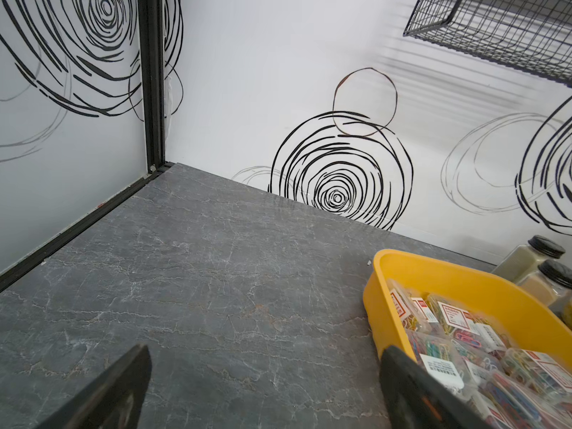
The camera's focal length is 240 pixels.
(1) gripper pushed 10 cm where it points... still short of the shallow yellow plastic tray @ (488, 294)? Yes or no?
Solution: yes
(2) Does reaching the shallow yellow plastic tray mean moving the hand left or right?
Solution: right
